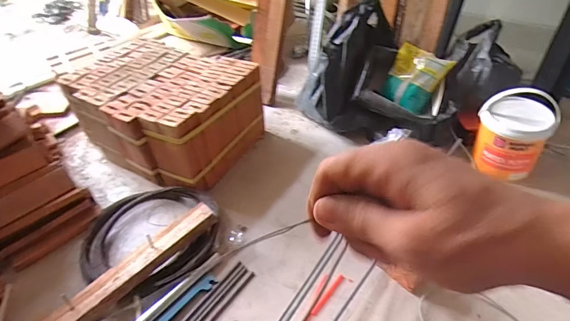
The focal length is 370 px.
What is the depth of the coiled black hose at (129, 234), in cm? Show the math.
Edges: (81, 276), (216, 204)
Physical span ~ 39.6 cm
Span in pixels = sqrt((216 - 81)**2 + (276 - 204)**2) = 153 px
Depth = focal length * physical span / span in pixels = 370 * 39.6 / 153 = 95.8 cm
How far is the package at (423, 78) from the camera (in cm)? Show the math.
Edges: (429, 52), (405, 109)
Physical span ~ 18.1 cm
Span in pixels = sqrt((429 - 405)**2 + (109 - 52)**2) = 62 px
Depth = focal length * physical span / span in pixels = 370 * 18.1 / 62 = 108.0 cm
